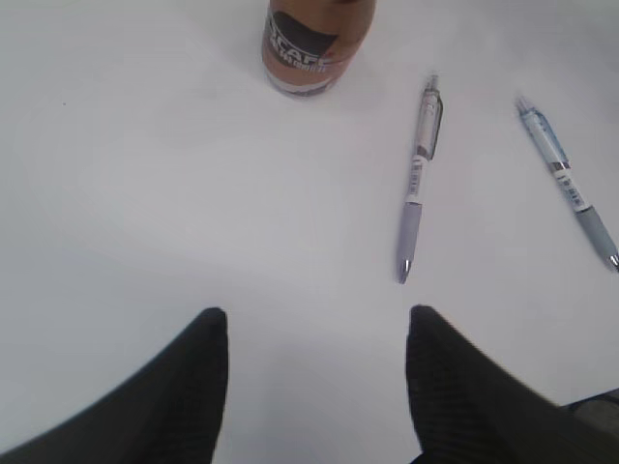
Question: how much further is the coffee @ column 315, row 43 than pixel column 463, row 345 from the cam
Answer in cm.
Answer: 13.9 cm

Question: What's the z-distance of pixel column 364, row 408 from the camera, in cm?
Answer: 29.6 cm

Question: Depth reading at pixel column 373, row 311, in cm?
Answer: 30.3 cm

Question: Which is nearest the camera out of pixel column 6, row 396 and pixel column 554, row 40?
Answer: pixel column 6, row 396

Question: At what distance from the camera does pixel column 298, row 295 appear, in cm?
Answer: 29.5 cm

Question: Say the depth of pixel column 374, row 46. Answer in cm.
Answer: 32.2 cm

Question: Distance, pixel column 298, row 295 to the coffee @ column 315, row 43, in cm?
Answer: 14.7 cm

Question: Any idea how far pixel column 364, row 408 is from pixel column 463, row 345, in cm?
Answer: 21.9 cm

